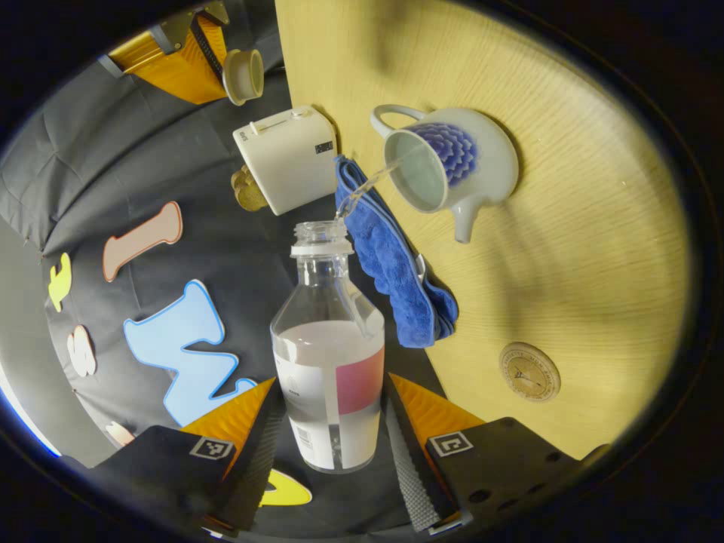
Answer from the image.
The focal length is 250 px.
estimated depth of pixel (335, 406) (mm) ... 100
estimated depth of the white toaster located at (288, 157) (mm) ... 336
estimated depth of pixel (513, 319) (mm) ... 210
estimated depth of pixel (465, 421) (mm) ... 80
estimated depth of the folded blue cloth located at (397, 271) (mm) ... 338
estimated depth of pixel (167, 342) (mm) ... 390
